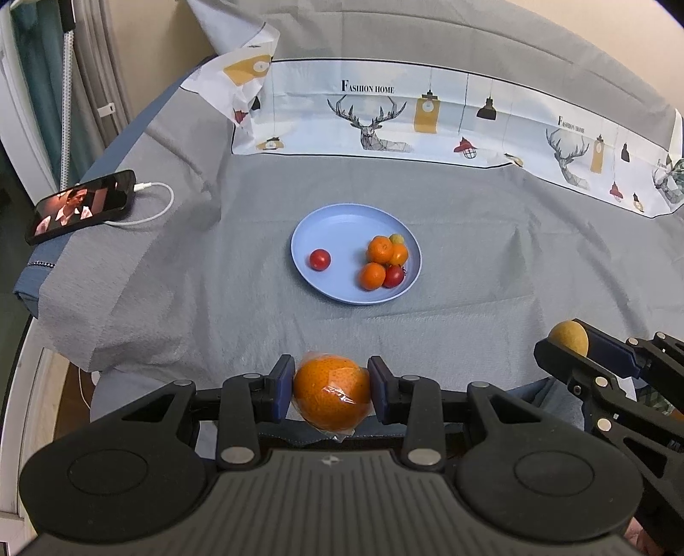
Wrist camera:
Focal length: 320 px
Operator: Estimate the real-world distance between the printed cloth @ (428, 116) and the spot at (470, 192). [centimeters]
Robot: I get 25 cm.
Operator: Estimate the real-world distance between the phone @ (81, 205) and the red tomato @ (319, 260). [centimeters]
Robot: I get 33 cm.
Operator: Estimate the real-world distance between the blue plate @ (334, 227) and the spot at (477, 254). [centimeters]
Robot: I get 25 cm.
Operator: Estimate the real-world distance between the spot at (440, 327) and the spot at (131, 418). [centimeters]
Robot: I get 40 cm.
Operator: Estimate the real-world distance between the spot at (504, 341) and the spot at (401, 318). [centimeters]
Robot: I get 16 cm.
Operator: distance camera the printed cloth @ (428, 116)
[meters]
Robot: Its depth is about 0.69 m.
